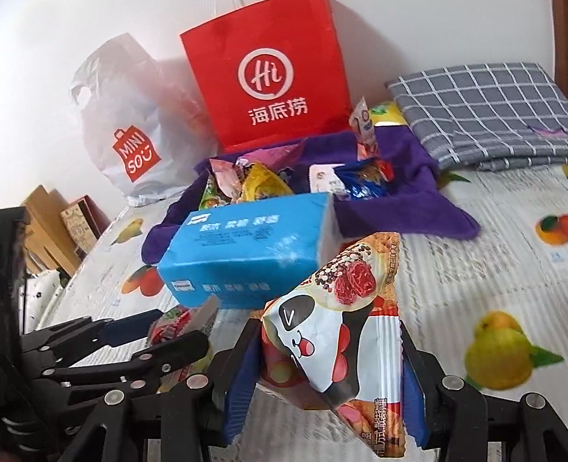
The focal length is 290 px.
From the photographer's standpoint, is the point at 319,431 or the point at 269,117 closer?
the point at 319,431

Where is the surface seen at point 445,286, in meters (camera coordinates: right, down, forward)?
(0.128, 0.044, 0.204)

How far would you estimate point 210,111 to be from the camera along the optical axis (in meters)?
0.452

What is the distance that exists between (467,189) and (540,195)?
3.88 inches

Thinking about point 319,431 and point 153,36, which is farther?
point 153,36

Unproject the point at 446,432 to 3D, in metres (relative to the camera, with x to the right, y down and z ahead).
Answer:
(0.039, 0.051, 0.052)

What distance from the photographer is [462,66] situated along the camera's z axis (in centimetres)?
38.6

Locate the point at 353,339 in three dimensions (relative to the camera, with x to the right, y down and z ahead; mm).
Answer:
(22, 35, 87)

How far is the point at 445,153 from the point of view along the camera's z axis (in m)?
0.310

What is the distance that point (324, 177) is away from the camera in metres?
0.331

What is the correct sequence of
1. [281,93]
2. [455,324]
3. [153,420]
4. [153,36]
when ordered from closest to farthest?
[153,420] → [455,324] → [281,93] → [153,36]

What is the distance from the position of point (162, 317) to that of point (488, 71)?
0.589 metres

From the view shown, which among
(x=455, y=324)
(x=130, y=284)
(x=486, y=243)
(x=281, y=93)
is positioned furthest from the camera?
(x=281, y=93)

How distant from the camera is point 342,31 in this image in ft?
1.369

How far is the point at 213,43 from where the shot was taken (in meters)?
0.370

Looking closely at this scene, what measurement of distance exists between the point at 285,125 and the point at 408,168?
0.706 feet

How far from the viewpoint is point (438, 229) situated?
0.244 m

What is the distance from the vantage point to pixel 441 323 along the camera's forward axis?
0.180m

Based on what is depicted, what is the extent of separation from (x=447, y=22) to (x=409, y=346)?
55.1cm

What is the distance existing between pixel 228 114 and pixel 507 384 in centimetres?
49.5

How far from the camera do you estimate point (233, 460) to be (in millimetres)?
145

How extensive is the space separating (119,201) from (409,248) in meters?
0.799

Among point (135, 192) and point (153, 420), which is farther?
point (135, 192)
